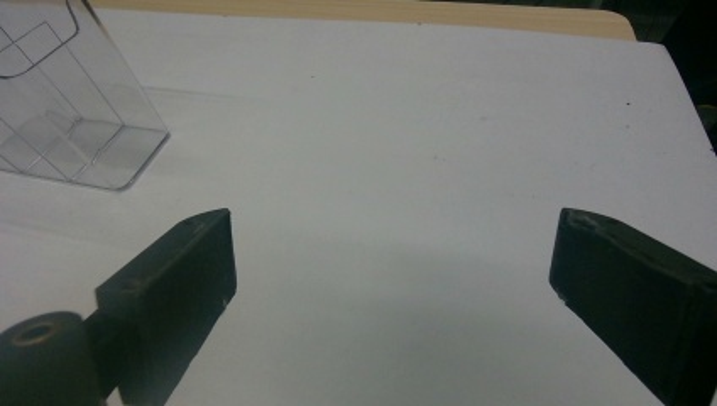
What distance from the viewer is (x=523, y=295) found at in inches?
7.09

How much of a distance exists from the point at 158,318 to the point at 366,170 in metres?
0.182

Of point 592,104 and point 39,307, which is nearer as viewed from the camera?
point 39,307

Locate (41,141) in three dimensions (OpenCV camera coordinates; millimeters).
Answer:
(-192, -37, 221)

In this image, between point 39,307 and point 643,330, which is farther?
point 39,307

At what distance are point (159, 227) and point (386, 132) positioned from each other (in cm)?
15.6

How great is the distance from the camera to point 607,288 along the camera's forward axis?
77 mm

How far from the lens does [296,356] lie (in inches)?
6.68

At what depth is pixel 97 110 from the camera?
9.38 inches

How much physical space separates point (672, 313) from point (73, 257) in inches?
10.37

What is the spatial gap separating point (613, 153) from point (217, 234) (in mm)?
245

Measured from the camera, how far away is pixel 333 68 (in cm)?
30.4

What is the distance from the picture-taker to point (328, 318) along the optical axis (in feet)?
0.588

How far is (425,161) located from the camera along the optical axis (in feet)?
0.775

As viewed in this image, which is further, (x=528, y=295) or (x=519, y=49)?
(x=519, y=49)

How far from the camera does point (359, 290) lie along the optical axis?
0.187 m

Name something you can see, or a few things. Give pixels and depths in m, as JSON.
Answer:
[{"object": "box", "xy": [71, 109], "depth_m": 0.224}]

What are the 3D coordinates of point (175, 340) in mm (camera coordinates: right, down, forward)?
(-34, 26, 68)
